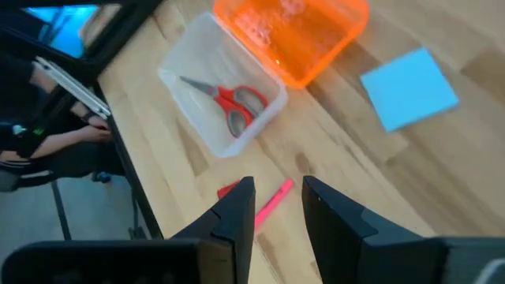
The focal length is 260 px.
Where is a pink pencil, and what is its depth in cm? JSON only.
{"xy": [286, 186], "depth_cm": 33.0}
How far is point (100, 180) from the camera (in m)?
1.61
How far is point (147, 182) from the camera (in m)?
0.44
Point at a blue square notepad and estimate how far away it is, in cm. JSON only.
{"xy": [411, 91], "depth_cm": 28.9}
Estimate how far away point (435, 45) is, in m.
0.29
